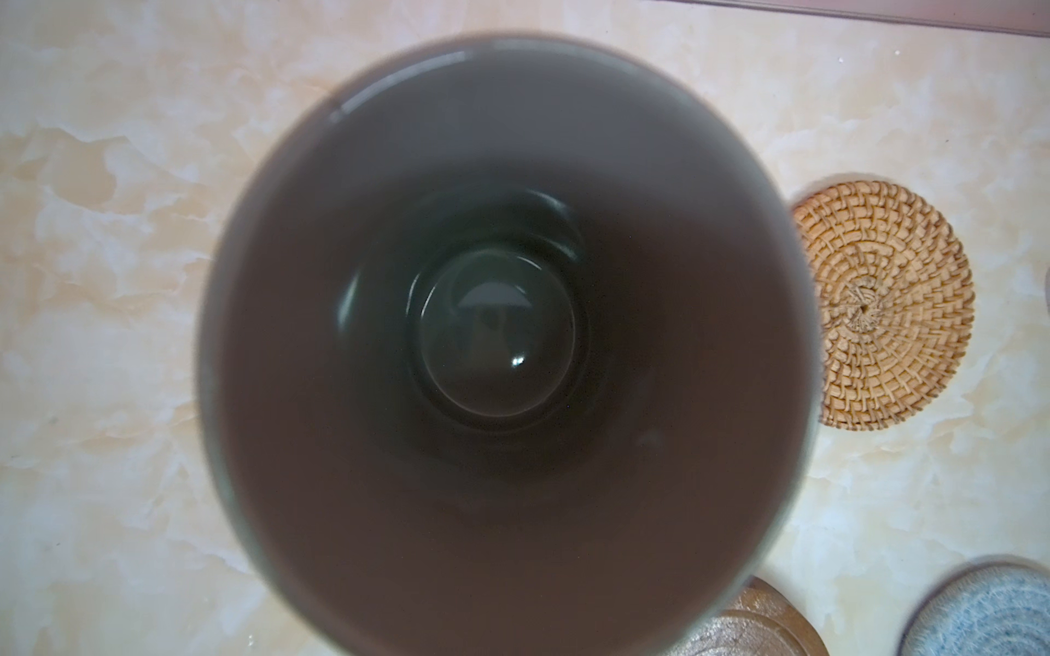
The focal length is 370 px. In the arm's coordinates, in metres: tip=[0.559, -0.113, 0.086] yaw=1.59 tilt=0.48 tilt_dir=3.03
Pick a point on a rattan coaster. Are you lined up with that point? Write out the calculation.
Rattan coaster: at (884, 249)
Going straight down, the gripper lands at: (504, 444)
Gap right in the picture ≈ 0.178 m
Gap up in the picture ≈ 0.082 m
Picture right, in the arm's axes = (cos(yaw), sin(yaw)) = (cos(1.59), sin(1.59)) = (-0.019, 1.000)
Picture up, in the arm's axes = (-sin(yaw), cos(yaw)) = (-1.000, -0.019)
Move = gap right × picture right + gap up × picture up = 0.178 × (-0.019, 1.000) + 0.082 × (-1.000, -0.019) = (-0.085, 0.176) m
Target = tip + move = (0.559, -0.113) + (-0.085, 0.176) = (0.474, 0.063) m
Distance to move = √((-0.085)² + 0.176²) = 0.195 m
Lined up (within 0.02 m)? 0.195 ≥ 0.02, so no
